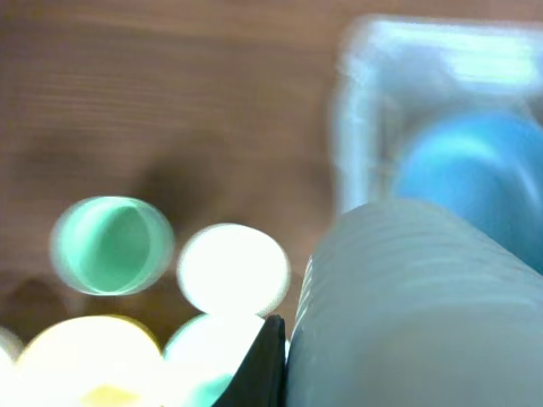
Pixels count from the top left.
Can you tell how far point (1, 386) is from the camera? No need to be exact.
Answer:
roughly 0.37 m
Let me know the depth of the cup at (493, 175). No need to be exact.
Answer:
roughly 0.37 m
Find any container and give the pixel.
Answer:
(387, 68)
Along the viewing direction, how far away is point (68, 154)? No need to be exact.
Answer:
roughly 0.38 m
